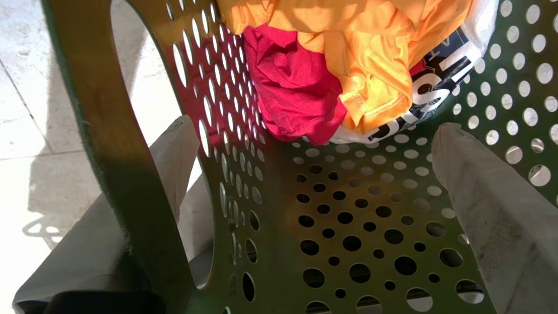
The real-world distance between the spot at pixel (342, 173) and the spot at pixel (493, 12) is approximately 188mm.
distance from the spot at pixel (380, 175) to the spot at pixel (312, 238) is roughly 100mm
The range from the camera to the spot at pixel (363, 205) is 291mm.
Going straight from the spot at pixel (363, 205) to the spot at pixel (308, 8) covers 173mm.
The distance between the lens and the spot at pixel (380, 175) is 314mm.
